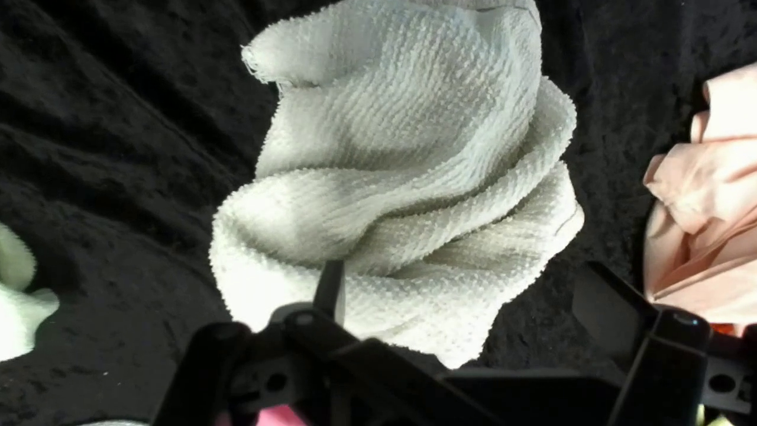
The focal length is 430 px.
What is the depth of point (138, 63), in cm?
23.0
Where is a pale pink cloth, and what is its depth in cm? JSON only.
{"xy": [721, 207], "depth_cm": 25.4}
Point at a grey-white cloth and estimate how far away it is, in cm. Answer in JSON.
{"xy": [402, 154], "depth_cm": 20.3}
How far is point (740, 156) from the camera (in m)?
0.252
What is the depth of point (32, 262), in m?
0.266
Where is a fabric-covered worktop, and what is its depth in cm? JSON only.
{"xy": [119, 154], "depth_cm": 24.7}
